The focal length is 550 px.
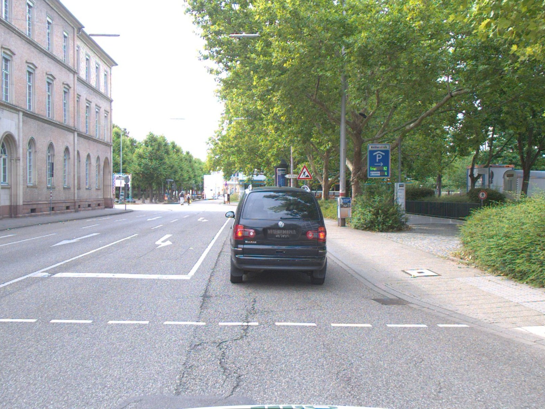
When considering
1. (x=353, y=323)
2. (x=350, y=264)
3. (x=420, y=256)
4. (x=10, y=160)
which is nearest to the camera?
(x=353, y=323)

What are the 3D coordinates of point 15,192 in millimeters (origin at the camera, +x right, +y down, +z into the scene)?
(-14520, -633, 30853)

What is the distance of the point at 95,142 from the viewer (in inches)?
1884

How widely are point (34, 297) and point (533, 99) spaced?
985 inches

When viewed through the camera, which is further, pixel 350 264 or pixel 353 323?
pixel 350 264

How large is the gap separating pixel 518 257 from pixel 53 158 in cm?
3322

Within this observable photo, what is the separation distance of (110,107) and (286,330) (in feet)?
165

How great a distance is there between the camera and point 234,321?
23.7 ft

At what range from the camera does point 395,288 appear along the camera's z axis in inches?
390

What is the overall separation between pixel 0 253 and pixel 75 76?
29.9m

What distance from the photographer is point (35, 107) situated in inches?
1322

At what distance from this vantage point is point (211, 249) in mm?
15834

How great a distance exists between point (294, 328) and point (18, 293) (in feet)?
15.3

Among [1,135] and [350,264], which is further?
[1,135]

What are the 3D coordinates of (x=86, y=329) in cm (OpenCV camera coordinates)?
(-223, 142, 655)

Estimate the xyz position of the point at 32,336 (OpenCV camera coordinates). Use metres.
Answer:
(-2.71, 1.42, 6.18)

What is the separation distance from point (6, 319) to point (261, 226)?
3.98 m

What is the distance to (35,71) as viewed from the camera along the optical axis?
33.6 metres

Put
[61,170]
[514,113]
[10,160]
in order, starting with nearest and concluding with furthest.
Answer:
1. [514,113]
2. [10,160]
3. [61,170]

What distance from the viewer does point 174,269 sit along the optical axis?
11709mm

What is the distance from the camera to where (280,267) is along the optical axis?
902 centimetres

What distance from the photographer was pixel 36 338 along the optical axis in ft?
19.9

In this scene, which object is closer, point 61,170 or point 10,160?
point 10,160
